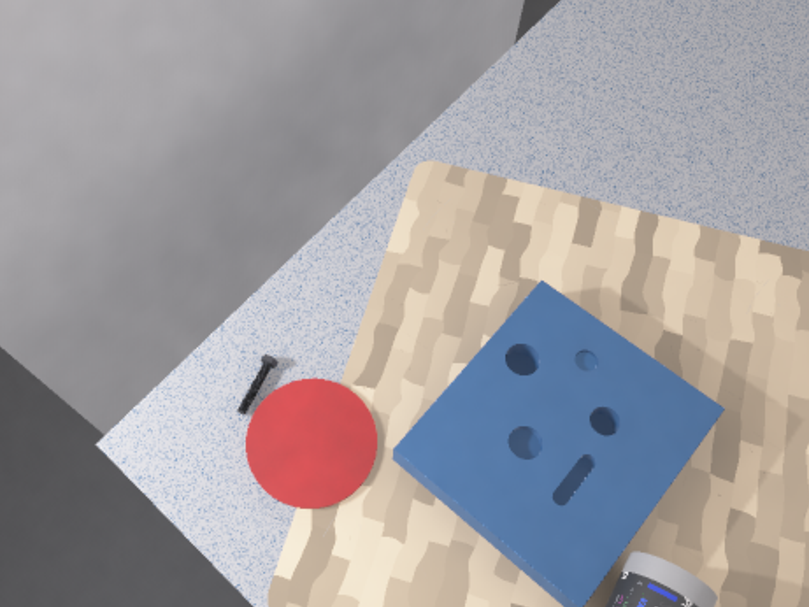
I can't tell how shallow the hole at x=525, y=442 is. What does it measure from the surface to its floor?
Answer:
0.9 cm
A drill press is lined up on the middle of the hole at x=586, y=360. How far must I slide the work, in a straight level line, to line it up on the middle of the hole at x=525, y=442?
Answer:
8.1 cm
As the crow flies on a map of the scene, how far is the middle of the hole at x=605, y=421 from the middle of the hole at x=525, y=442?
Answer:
6.1 cm
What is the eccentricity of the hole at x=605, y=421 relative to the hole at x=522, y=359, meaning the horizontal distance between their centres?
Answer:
7.3 cm
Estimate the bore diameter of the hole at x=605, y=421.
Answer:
2.2 cm
